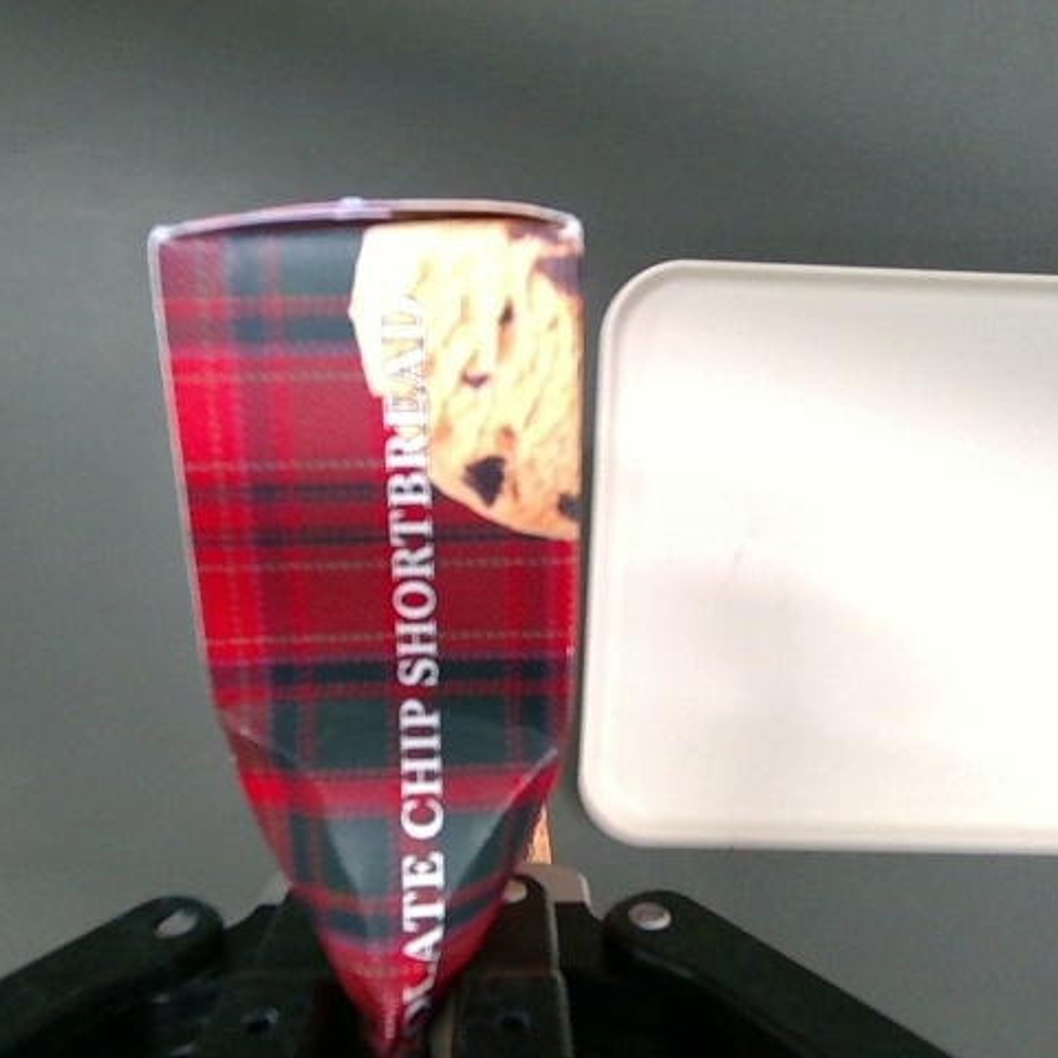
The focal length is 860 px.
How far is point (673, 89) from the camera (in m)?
0.383
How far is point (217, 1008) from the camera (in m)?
0.088
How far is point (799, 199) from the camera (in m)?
0.384
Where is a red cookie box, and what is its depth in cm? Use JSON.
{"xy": [378, 640], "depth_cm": 7.9}
